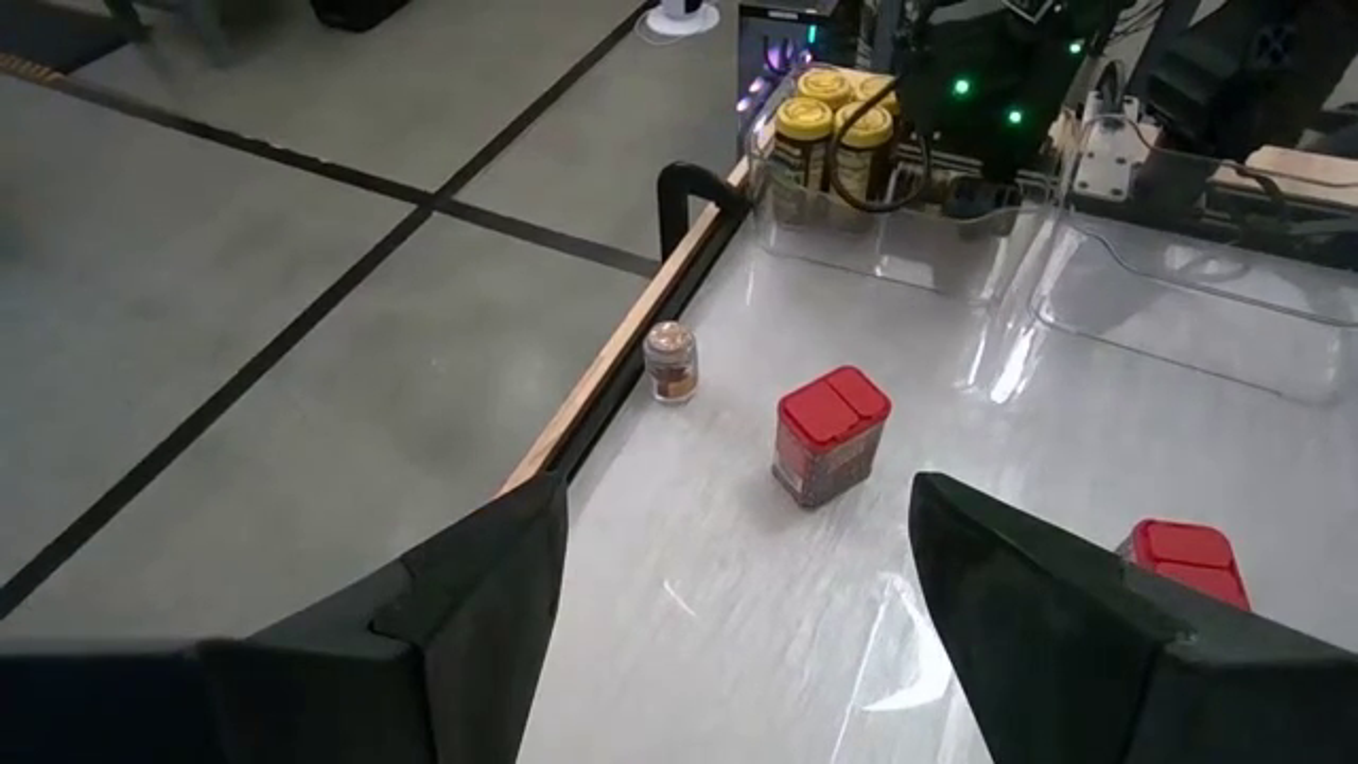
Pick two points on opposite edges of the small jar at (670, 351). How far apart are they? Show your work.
Physical span ≈ 6.6 cm
Opposite edges: (670, 321), (670, 402)
Apparent span = 402 − 321 = 81 px
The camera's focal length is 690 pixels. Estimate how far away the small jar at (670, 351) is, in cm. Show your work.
Depth = focal length × physical span / apparent span = 690 × 6.6 / 81 = 56.2 cm
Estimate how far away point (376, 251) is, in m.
2.049
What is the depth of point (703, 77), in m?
2.583
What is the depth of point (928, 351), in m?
0.568
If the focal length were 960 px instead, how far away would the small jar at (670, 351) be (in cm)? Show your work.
Depth = focal length × physical span / apparent span = 960 × 6.6 / 81 = 78.2 cm
